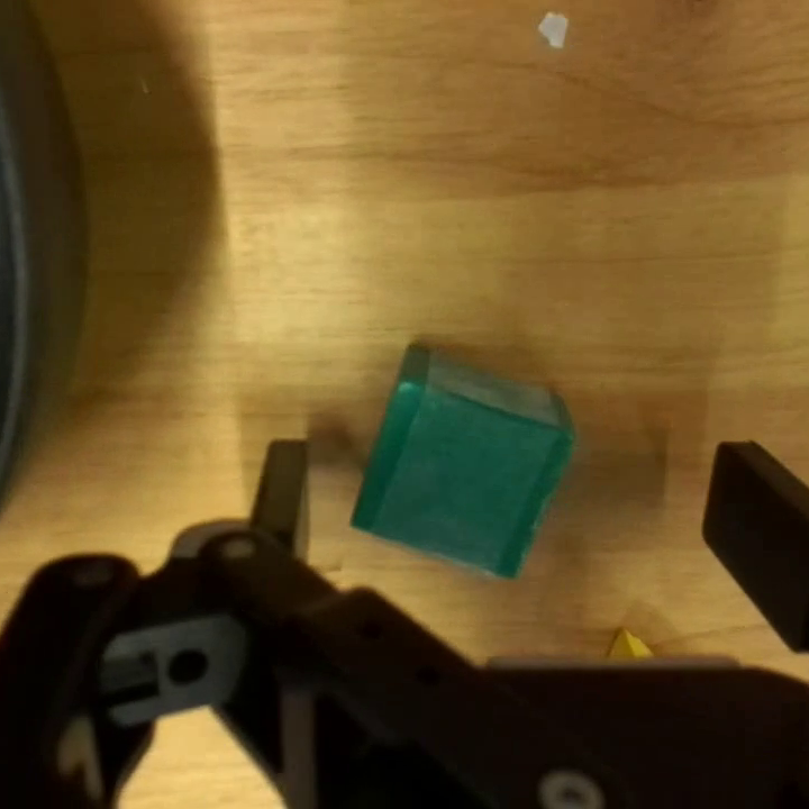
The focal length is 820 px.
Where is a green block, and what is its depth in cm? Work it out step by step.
Location: (474, 436)
Opposite edges: (436, 556), (496, 378)
Span in the image = √((496 - 436)² + (556 - 378)²) = 188 px
True span ≈ 3.6 cm
Distance from the camera = focal length · true span / span in the image = 820 · 3.6 / 188 = 15.7 cm
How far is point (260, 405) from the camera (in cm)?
17.8
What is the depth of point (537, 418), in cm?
14.8
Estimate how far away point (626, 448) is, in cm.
17.2
